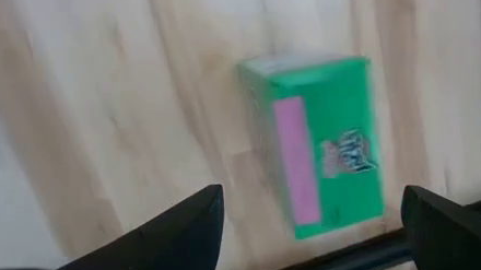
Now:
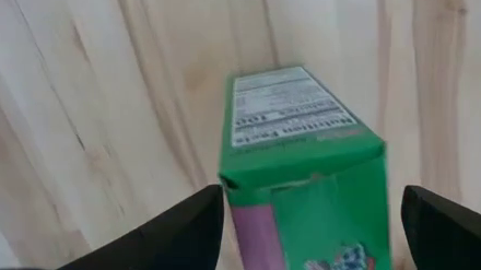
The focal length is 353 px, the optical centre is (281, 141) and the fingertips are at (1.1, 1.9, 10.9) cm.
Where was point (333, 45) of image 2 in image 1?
[317, 34]
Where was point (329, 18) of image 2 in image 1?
[313, 13]
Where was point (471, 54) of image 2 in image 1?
[422, 35]
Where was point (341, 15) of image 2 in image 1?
[321, 12]
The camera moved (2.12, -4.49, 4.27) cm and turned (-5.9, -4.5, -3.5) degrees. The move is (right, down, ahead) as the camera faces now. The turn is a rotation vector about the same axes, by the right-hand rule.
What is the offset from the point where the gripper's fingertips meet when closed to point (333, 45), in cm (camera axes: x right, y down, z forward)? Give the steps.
Same point in image 1: (317, 34)
Lens distortion: small
Without the rotation = (317, 34) rotated by (5.9, 4.5, 3.5) degrees = (355, -5)
Shift in y = -5 − 45 = -50 px
Pixels from centre = -5 − 141 = -146 px
Depth = (focal length × move down − pixels from centre × move ahead) ÷ shift = (353 × (-4.49) − (-146) × 4.27) ÷ (-50) = (-1584.97 − (-623.42)) ÷ (-50) = -961.55 ÷ (-50) = 19.2 cm
Right of the camera = (x − centre x) × depth ÷ focal length = (333 − 281) × 19.2 ÷ 353 = 2.8 cm
Down from the camera = (y − centre y) × depth ÷ focal length = (45 − 141) × 19.2 ÷ 353 = -5.2 cm
Offset = (right, down, depth) − fingertips = (2.8, -5.2, 19.2) − (1.1, 1.9, 10.9) = (1.7, -7.1, 8.3) cm
Would closing now pinch that exact spot? no
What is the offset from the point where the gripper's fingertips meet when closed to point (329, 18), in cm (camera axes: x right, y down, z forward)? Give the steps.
Same point in image 1: (313, 13)
Lens distortion: small
Without the rotation = (313, 13) rotated by (5.9, 4.5, 3.5) degrees = (353, -28)
Shift in y = -28 − 18 = -46 px
Pixels from centre = -28 − 141 = -169 px
Depth = (focal length × move down − pixels from centre × move ahead) ÷ shift = (353 × (-4.49) − (-169) × 4.27) ÷ (-46) = (-1584.97 − (-721.63)) ÷ (-46) = -863.34 ÷ (-46) = 18.8 cm
Right of the camera = (x − centre x) × depth ÷ focal length = (329 − 281) × 18.8 ÷ 353 = 2.6 cm
Down from the camera = (y − centre y) × depth ÷ focal length = (18 − 141) × 18.8 ÷ 353 = -6.6 cm
Offset = (right, down, depth) − fingertips = (2.6, -6.6, 18.8) − (1.1, 1.9, 10.9) = (1.5, -8.5, 7.9) cm
Would closing now pinch that exact spot? no
